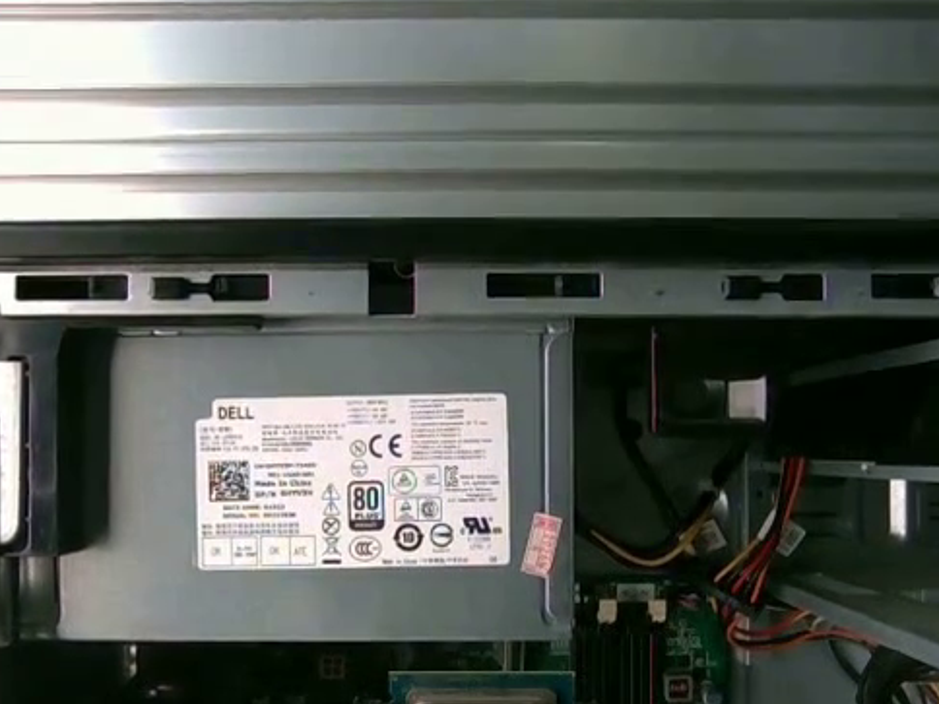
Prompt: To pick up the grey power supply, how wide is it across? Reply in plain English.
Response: My estimate is 0.077 meters.

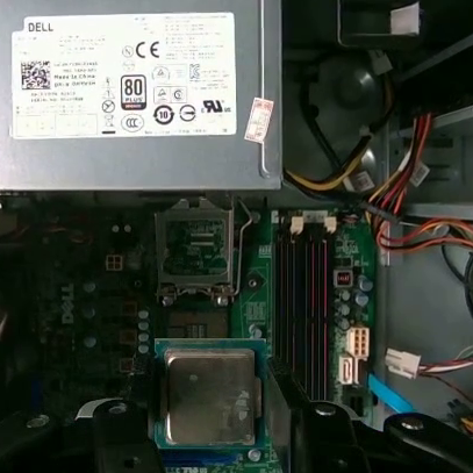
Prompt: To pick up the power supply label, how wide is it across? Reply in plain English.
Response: My estimate is 0.042 meters.

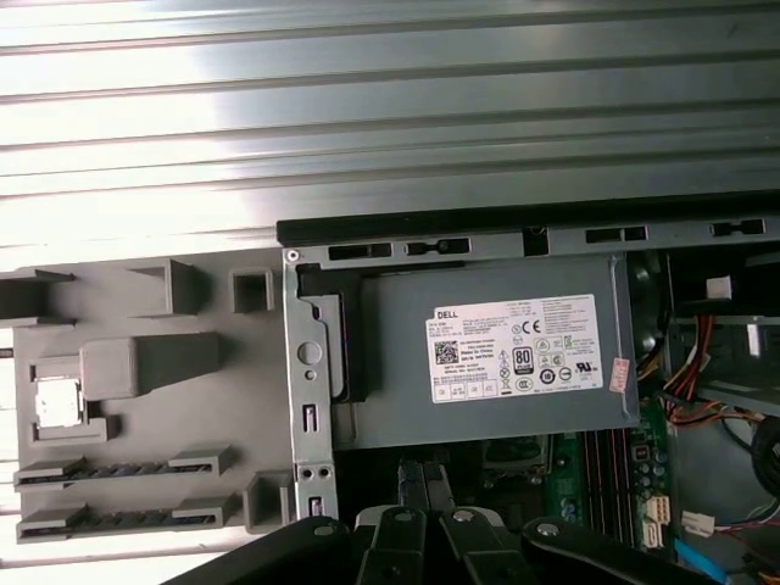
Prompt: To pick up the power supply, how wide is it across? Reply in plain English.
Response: My estimate is 0.086 meters.

